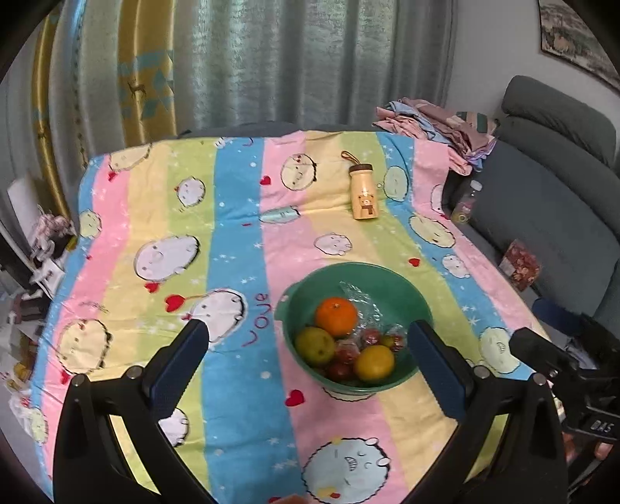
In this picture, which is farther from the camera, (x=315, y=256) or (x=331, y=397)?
(x=315, y=256)

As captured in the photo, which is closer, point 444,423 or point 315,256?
point 444,423

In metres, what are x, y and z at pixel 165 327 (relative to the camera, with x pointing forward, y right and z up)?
(0.338, -0.250, -0.126)

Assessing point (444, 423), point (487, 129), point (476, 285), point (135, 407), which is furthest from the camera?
point (487, 129)

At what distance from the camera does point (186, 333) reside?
0.293 ft

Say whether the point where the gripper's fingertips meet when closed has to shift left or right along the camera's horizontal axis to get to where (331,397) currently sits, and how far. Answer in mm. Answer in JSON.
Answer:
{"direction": "right", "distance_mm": 29}

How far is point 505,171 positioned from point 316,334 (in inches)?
32.01

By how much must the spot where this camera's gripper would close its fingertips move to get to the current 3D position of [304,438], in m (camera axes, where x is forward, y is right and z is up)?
(0.099, -0.008, -0.196)

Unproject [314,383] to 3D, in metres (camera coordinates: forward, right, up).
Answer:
(0.298, 0.005, -0.182)

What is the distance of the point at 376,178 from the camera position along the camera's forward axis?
626 mm

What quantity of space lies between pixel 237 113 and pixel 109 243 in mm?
695

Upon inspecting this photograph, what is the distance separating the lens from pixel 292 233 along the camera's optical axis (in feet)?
1.80

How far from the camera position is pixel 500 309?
41.2cm

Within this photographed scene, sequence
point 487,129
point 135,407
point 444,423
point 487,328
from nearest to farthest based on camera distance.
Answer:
1. point 135,407
2. point 444,423
3. point 487,328
4. point 487,129

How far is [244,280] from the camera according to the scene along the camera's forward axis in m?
0.43

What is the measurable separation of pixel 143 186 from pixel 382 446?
28.15 inches

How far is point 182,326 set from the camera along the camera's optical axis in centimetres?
34.6

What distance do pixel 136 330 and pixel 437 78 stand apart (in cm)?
166.5

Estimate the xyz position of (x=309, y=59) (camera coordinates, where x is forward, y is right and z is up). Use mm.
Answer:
(758, -5, 817)

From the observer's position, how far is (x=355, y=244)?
52.7cm

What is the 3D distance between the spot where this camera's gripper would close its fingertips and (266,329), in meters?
0.26

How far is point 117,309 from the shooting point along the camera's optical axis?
341 mm

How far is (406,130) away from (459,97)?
0.79 m

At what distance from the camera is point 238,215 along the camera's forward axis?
1.932 feet

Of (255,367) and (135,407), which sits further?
(255,367)

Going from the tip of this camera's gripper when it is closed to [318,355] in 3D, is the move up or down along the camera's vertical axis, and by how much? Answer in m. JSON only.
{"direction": "down", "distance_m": 0.098}

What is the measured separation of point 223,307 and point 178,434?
23.1 centimetres
